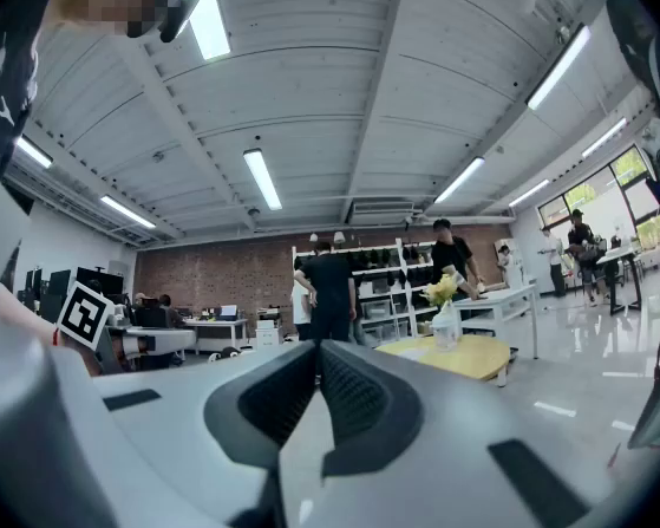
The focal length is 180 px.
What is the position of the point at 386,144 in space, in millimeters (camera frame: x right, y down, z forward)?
(793, -1628, 2077)

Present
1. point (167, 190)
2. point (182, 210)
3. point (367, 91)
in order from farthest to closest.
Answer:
point (182, 210) → point (167, 190) → point (367, 91)

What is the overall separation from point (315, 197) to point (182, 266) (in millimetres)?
3592

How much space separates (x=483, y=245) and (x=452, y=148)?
10.824 feet

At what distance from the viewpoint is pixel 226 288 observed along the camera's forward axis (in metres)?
3.485

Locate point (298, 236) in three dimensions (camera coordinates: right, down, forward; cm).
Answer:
(-70.5, -59.9, 383.8)

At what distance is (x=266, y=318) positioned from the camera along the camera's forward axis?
10.178 feet

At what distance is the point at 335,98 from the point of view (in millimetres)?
1395

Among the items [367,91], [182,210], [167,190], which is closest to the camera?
[367,91]

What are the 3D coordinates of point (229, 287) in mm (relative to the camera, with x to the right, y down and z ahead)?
(-2155, 531, 3496)

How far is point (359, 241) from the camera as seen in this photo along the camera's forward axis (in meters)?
3.605

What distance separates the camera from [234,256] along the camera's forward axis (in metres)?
3.648

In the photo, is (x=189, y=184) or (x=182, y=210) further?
(x=182, y=210)

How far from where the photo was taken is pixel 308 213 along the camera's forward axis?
372.8cm

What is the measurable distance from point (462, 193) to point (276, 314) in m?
4.737

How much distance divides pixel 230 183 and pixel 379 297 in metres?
3.209

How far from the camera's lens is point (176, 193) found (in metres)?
2.333

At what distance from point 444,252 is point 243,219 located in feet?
11.466

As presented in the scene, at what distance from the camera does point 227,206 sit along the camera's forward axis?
117.62 inches

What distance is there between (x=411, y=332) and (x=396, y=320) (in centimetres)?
41.4

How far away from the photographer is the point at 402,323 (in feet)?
9.725

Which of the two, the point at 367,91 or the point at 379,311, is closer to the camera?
the point at 367,91
